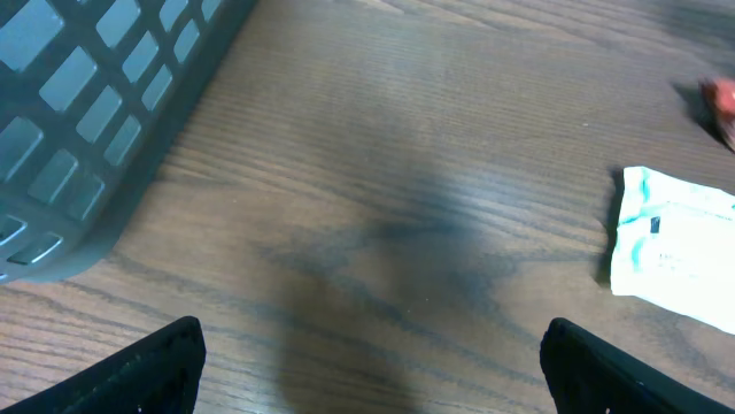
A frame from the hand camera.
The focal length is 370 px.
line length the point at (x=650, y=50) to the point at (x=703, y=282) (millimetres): 200
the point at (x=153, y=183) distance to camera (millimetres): 240
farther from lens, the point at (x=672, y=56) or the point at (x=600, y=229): point at (x=672, y=56)
